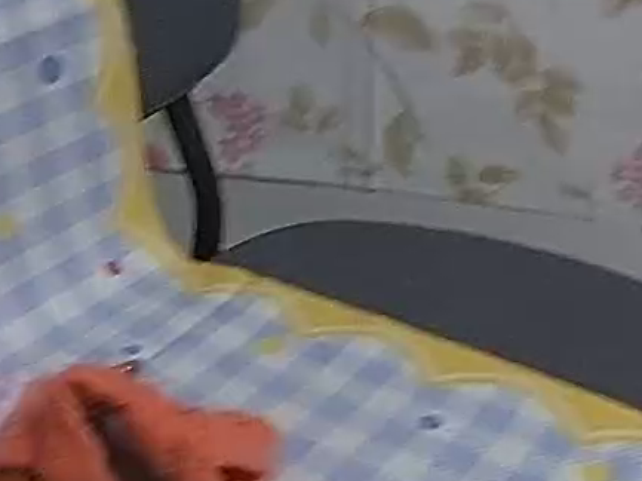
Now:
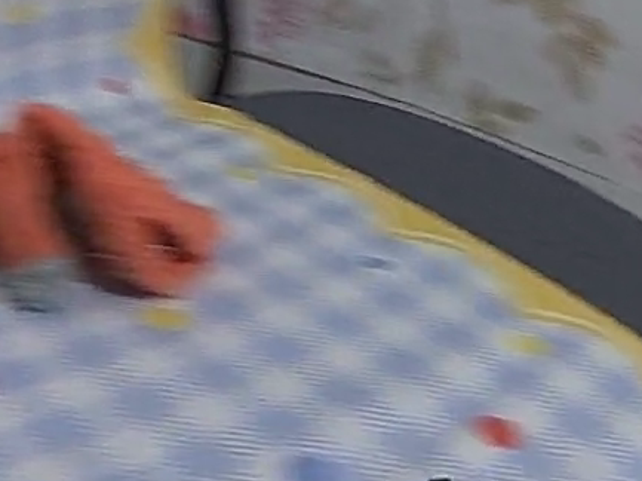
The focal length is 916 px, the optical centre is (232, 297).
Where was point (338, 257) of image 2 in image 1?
[393, 424]
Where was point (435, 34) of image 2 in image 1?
[401, 118]
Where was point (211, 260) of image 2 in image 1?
[275, 467]
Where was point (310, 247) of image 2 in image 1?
[364, 420]
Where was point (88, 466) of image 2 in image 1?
out of view
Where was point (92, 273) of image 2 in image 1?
out of view
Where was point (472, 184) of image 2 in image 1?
[492, 297]
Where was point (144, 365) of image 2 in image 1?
out of view
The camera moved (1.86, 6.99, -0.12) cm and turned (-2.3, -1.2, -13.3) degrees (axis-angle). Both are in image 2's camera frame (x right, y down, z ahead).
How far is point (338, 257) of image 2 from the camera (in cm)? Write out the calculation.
Same point in image 1: (393, 424)
Lens distortion: small
Without the rotation = (393, 424) rotated by (2.3, 1.2, 13.3) degrees = (382, 423)
Disparity in y = 423 - 257 = 166 px
Pixels from centre = 423 - 297 = 126 px
Depth = (focal length * move down - pixels from centre * move ahead) / disparity = (916 * 6.99 - 126 * (-0.12)) / 166 = (6402.84 - (-15.12)) / 166 = 6417.96 / 166 = 38.7 cm
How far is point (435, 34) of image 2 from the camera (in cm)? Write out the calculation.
Same point in image 1: (401, 118)
Lens distortion: too large to triangulate
Depth by eye ~ 64.5 cm
